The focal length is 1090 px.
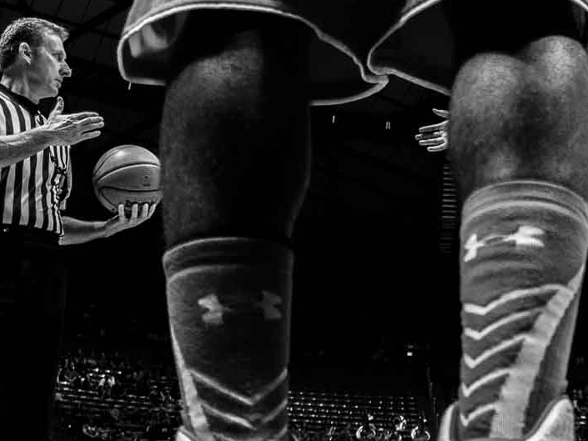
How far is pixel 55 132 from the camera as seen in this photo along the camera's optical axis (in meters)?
2.96

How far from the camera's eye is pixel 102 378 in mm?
19564

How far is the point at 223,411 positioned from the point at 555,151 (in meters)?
0.35

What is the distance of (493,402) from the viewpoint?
0.81m

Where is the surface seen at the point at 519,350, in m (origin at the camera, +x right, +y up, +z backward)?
(0.17, -0.10, -0.82)

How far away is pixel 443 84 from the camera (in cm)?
111

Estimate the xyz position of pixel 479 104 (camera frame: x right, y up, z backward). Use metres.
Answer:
(0.16, 0.10, -0.91)

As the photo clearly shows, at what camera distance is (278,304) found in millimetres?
970

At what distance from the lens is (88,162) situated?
789 inches

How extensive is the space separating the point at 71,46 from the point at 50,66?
1304 centimetres

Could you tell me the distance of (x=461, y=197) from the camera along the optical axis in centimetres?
92

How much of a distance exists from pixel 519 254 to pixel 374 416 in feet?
65.7

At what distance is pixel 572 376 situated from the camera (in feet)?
67.6

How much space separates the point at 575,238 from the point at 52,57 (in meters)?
2.73

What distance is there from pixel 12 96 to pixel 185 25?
2435 mm

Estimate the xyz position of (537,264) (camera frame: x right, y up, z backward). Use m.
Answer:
(0.19, -0.03, -0.84)

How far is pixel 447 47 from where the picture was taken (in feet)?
3.55

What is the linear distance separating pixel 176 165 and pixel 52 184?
2.21 meters
